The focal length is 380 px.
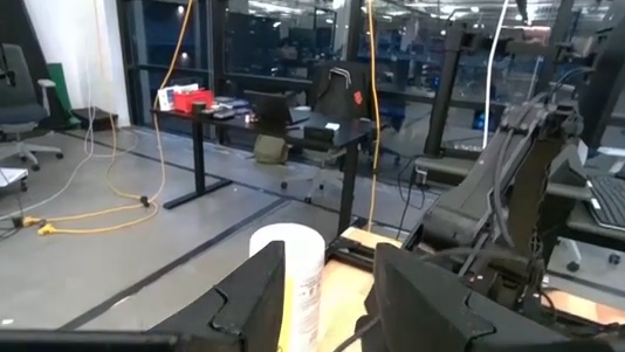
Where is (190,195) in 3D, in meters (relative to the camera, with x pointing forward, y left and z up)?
(3.161, 1.041, -0.170)

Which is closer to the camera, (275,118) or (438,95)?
(438,95)

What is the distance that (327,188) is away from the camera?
3.580 meters

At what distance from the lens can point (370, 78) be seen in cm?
326.8

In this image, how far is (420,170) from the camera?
1.195m

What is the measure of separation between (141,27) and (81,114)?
4.499 feet

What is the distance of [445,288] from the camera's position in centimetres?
7.6

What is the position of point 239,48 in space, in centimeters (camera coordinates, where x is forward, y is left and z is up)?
(429.5, 83.2, 143.7)

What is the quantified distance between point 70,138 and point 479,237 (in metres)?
5.118

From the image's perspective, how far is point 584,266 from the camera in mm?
2542

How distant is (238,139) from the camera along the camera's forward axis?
4.540m

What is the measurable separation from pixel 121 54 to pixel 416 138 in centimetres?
397.0

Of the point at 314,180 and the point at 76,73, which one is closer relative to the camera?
the point at 314,180

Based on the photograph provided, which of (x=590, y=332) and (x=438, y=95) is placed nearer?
(x=590, y=332)

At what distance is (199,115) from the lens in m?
2.570

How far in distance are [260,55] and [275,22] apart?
1.254 ft

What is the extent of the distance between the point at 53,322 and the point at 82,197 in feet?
5.061

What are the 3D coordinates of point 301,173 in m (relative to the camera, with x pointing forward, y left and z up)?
(3.931, 0.122, 0.021)

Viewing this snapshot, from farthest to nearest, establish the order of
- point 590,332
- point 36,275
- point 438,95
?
point 36,275 → point 438,95 → point 590,332

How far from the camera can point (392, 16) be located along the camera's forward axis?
3488 millimetres

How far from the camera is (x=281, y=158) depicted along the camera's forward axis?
4039 mm

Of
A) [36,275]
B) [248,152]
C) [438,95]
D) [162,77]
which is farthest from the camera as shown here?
[162,77]

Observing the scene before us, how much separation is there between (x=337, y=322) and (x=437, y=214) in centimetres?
34.5
